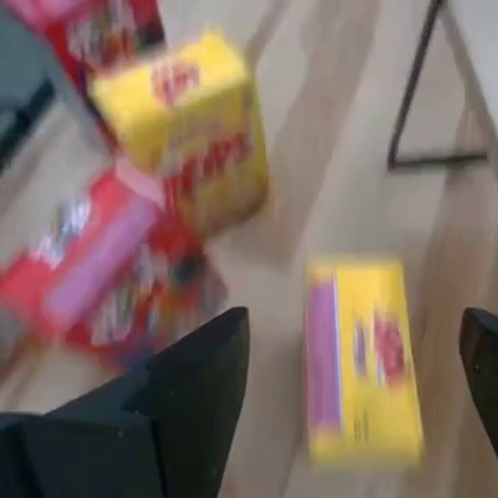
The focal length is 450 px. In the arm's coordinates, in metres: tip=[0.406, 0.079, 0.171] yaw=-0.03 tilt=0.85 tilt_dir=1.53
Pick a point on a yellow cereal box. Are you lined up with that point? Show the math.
Yellow cereal box: pixel (367, 361)
Where the gripper would land if it went straight down: (341, 380)
Gap right in the picture ≈ 0.010 m
Gap up in the picture ≈ 0.006 m
Picture right, in the arm's axes = (cos(yaw), sin(yaw)) = (cos(-0.03), sin(-0.03)) = (1.000, -0.030)
Picture up, in the arm's axes = (-sin(yaw), cos(yaw)) = (0.030, 1.000)
Move = gap right · picture right + gap up · picture up = 0.010 · (1.000, -0.030) + 0.006 · (0.030, 1.000) = (0.010, 0.006) m
New position = tip + move = (0.406, 0.079) + (0.010, 0.006) = (0.416, 0.085) m
Distance to move = √(0.010² + 0.006²) = 0.012 m
Lined up (within 0.02 m)? 0.012 < 0.02, so yes
